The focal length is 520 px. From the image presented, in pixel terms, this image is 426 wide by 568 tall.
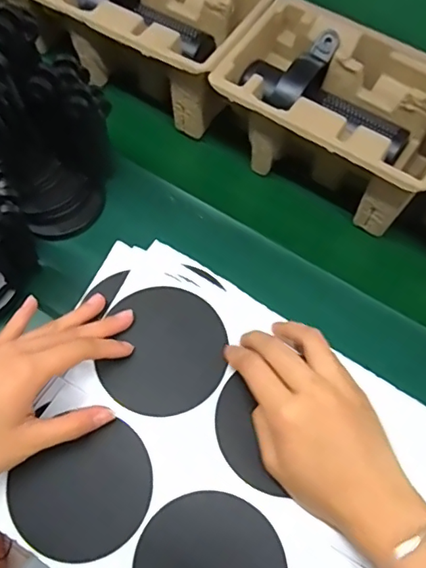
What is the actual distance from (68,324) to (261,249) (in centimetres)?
26.2

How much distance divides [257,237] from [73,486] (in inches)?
12.62

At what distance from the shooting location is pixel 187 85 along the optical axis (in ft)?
1.765

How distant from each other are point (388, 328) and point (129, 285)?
0.309m

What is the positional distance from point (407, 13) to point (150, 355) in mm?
603

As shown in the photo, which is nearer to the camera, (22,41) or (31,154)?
(22,41)

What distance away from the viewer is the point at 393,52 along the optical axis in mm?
540

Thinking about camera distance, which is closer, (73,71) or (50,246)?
(73,71)

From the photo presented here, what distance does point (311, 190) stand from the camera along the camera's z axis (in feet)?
1.926

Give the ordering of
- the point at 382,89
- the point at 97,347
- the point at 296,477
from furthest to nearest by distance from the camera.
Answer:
the point at 382,89, the point at 97,347, the point at 296,477

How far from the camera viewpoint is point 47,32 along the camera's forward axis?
24.74 inches

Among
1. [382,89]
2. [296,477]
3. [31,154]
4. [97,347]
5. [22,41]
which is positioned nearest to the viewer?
[296,477]

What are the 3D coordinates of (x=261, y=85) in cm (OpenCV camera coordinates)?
(4.5, -18.7, 51.0)

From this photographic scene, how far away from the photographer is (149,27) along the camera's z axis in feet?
1.724

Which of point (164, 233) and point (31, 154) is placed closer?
point (31, 154)

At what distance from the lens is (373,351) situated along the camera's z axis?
0.579 metres

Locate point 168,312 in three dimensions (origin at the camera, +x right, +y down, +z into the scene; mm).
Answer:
(-33, 21, 384)

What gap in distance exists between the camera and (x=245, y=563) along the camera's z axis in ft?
1.074

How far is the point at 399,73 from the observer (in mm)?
542

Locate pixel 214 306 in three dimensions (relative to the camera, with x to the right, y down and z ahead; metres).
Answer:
(0.001, 0.017, 0.388)

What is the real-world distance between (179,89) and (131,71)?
0.300 feet

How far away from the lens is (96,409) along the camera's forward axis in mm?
341

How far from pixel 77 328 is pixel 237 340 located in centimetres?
11.4
